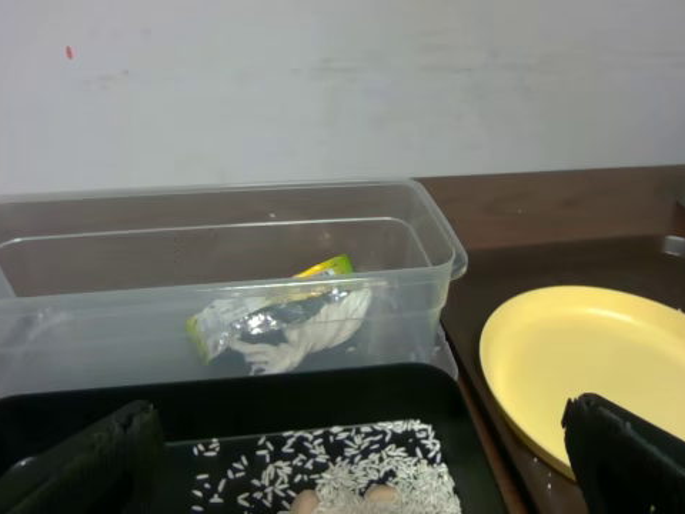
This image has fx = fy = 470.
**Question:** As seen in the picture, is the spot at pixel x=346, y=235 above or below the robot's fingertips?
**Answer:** In the picture, the spot at pixel x=346, y=235 is above the robot's fingertips.

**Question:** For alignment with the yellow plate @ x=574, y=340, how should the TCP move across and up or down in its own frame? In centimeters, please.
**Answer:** You'd move 16.1 centimeters right and 13.6 centimeters down.

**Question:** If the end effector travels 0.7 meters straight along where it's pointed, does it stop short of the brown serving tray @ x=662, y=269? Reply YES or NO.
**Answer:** NO

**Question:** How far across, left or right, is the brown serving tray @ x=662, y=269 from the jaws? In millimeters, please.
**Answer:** That's 284 millimeters right.

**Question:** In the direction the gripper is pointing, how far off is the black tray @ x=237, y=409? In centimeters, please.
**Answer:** Roughly 12.8 centimeters ahead of the tips.

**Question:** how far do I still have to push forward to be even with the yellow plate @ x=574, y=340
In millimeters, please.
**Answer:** 214 millimeters in the pointing direction.

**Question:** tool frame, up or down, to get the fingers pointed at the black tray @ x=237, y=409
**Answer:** The gripper should go down.

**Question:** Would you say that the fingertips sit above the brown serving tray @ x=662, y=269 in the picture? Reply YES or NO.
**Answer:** NO.

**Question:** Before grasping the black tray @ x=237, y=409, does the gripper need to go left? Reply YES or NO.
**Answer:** YES

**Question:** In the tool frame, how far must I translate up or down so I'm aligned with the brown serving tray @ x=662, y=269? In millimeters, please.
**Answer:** The gripper should go 127 millimeters down.

